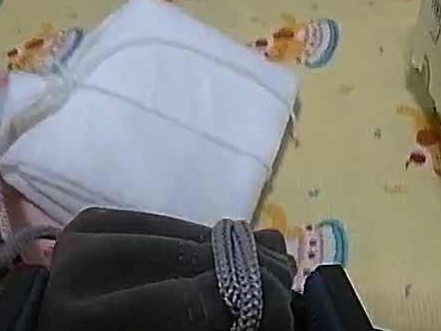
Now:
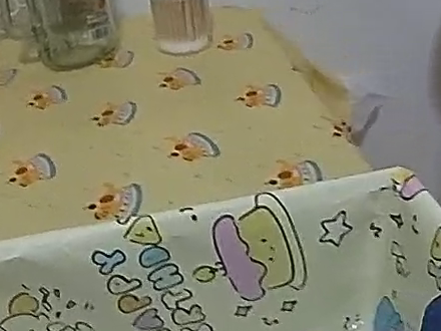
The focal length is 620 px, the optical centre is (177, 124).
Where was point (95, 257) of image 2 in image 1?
out of view
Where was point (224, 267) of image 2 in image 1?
out of view
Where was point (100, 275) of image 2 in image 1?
out of view
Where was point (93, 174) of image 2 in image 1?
out of view
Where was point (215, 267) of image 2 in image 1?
out of view
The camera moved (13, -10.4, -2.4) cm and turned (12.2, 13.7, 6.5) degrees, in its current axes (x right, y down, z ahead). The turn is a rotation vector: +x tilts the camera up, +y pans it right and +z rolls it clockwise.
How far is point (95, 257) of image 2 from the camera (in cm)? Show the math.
Match in image 1: out of view, so can't triangulate
Estimated depth ≈ 21.2 cm
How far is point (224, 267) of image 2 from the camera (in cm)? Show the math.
Match in image 1: out of view, so can't triangulate
Estimated depth ≈ 22.4 cm
